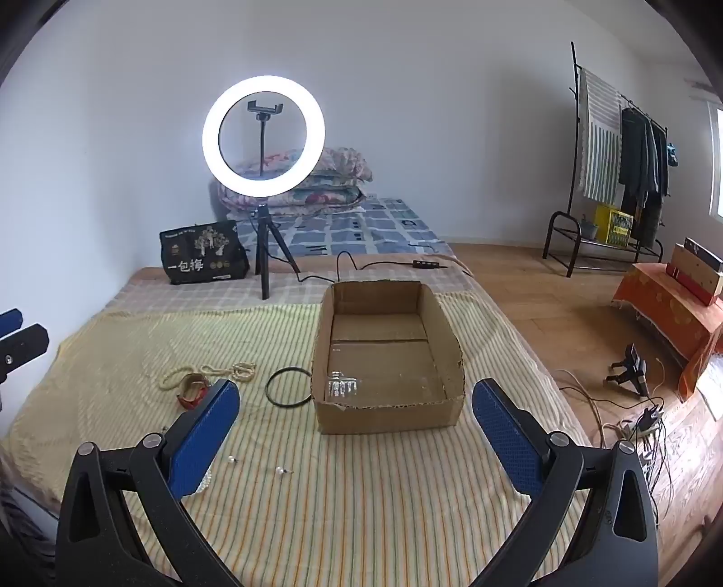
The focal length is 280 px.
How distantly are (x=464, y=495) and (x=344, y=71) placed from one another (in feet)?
6.341

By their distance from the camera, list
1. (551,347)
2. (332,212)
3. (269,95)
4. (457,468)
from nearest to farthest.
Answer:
(457,468) → (269,95) → (551,347) → (332,212)

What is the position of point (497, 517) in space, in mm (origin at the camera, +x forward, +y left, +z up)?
(186, -141, -216)

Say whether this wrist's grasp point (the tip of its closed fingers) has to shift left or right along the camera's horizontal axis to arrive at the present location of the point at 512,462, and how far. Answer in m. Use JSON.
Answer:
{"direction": "right", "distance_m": 0.048}

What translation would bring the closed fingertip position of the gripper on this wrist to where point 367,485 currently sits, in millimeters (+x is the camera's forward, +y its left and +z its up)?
(107, -11, -150)

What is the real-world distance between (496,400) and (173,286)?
2.469 ft

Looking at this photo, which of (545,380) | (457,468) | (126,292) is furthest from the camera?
(126,292)

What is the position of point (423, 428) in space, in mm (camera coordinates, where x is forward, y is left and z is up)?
(289, -78, -146)

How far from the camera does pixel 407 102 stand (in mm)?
1386

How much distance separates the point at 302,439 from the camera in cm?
28.6

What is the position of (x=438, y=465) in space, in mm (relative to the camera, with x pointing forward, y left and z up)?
(249, -89, -175)

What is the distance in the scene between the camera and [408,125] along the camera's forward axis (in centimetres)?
147.0

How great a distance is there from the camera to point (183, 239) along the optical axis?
598mm

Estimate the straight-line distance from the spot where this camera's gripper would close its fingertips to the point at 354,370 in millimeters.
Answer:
254

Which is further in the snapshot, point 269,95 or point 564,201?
point 564,201

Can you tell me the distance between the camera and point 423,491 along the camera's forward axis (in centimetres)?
22.5

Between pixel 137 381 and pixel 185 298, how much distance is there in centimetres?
27.5

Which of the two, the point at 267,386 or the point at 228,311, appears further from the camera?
the point at 228,311

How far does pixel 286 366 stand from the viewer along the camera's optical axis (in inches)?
15.26

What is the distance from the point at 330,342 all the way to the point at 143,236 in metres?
0.763

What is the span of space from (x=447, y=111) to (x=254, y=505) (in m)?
1.970

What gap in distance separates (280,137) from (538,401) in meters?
1.815

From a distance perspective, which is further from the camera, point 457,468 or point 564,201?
point 564,201

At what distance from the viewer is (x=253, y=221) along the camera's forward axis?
3.980 ft

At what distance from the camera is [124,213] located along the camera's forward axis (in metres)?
0.592

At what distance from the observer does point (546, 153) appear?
1477 mm

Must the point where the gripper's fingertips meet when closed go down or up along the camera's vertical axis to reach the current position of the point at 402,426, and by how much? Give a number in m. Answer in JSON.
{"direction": "down", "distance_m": 0.103}
